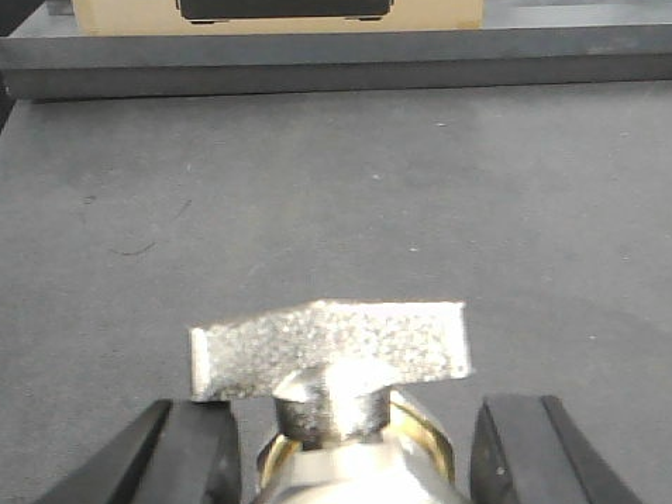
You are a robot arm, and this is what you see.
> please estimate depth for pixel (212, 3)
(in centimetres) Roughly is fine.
Roughly 79 centimetres.
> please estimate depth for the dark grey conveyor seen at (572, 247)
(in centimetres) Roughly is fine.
Roughly 66 centimetres.
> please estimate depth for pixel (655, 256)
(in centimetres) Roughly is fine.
Roughly 65 centimetres.
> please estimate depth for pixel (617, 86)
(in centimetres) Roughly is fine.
Roughly 88 centimetres.
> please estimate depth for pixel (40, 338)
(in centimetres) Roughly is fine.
Roughly 57 centimetres.
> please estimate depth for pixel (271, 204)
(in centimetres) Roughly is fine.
Roughly 69 centimetres.
